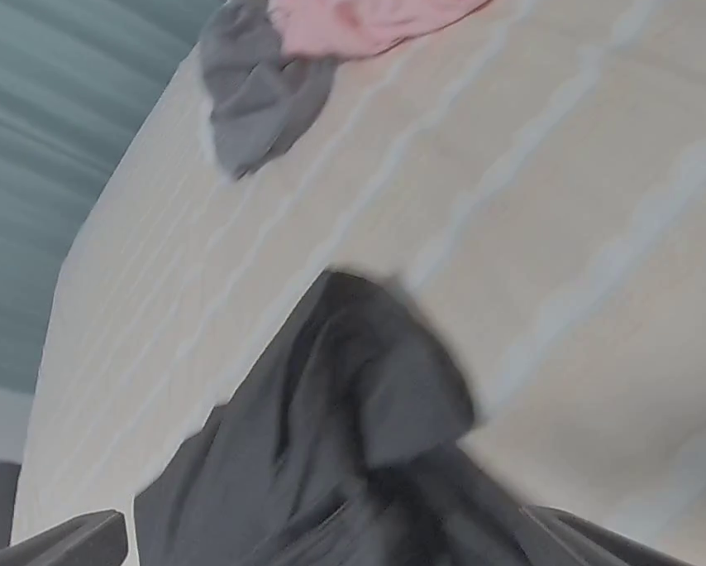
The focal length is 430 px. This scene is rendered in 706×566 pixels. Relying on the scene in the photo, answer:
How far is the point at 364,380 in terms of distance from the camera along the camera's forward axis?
0.213 metres

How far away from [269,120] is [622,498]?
36.7 cm

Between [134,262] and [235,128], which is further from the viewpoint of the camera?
[134,262]

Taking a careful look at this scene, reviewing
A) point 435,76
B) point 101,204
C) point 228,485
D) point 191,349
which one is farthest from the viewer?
point 101,204

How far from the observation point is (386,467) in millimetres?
185

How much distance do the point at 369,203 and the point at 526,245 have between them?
115mm

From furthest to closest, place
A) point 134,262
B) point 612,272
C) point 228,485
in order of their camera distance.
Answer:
point 134,262
point 228,485
point 612,272

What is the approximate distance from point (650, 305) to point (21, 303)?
2332 millimetres

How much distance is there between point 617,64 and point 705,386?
0.155 meters

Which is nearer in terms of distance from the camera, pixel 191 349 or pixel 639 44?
pixel 639 44

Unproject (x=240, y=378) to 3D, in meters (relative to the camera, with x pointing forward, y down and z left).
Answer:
(0.304, 0.070, 0.083)

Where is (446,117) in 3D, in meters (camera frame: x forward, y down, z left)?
(0.255, -0.102, -0.058)

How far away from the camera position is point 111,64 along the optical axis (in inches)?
49.25

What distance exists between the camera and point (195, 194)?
0.517 meters

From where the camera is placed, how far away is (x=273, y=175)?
1.260 ft

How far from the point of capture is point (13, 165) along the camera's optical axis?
1316 mm

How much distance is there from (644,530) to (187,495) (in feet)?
0.870

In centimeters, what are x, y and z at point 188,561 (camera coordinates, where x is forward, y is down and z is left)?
(24.5, 19.0, 11.0)

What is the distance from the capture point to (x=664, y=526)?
11.2cm

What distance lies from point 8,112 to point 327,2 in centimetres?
154.1

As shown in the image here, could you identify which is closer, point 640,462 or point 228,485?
point 640,462

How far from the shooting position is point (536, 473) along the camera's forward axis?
150 mm

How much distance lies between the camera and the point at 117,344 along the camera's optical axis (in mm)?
545
